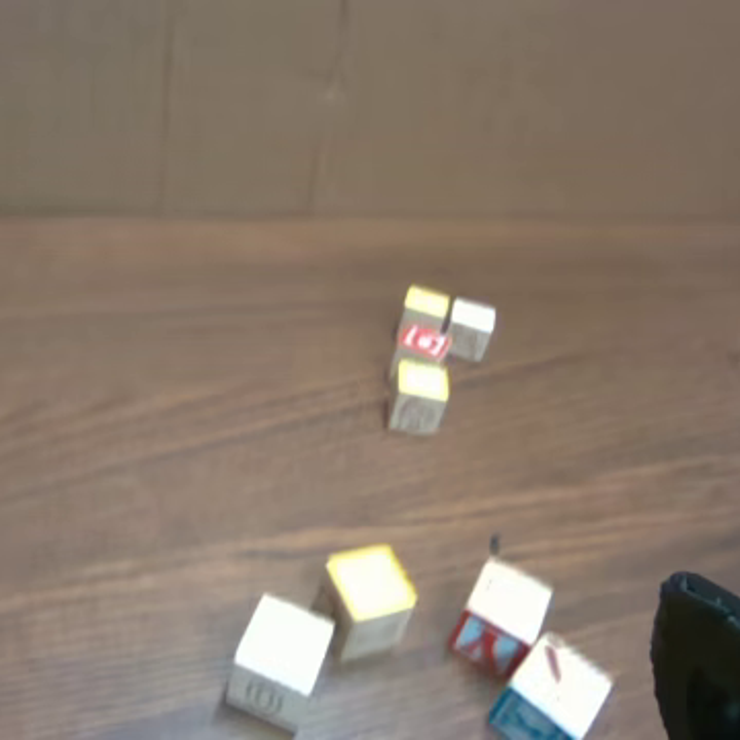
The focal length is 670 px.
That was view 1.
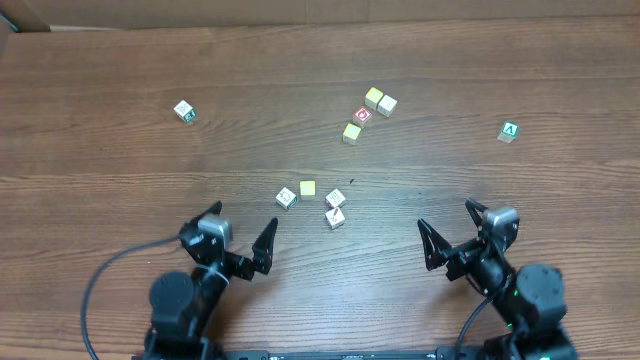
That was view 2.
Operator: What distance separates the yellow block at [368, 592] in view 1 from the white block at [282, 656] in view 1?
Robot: Around 2 inches
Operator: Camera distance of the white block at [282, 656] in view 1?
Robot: Around 10 inches
